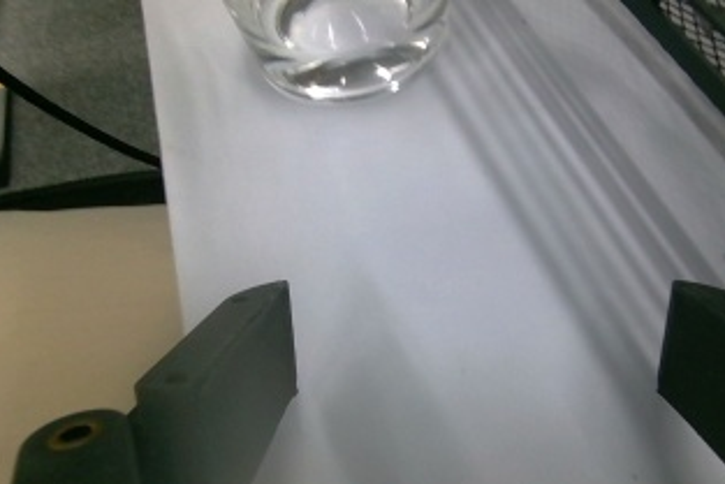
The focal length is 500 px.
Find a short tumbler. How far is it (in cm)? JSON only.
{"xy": [339, 49], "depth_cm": 16.5}
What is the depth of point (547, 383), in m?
0.11
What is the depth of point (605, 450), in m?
0.10
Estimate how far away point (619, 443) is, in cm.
10.5
